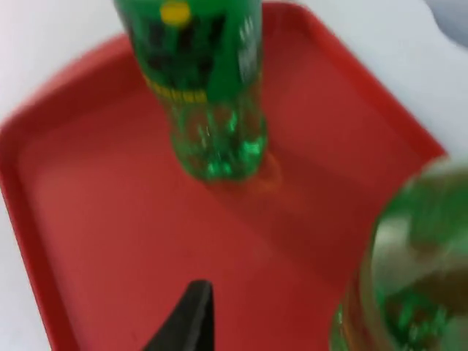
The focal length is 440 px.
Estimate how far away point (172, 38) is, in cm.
16.9
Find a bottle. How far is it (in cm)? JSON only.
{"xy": [197, 47], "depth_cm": 17.4}
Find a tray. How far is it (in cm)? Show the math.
Pixel: (115, 229)
Opposite edges: (17, 239), (438, 144)
Size in pixels = sqrt((438 - 17)^2 + (239 - 144)^2) = 432 px
Real size ≈ 26.4 cm
Distance from the camera = focal length * real size / size in pixels = 440 * 26.4 / 432 = 26.9 cm
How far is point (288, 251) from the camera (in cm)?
26.0
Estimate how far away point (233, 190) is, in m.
0.283
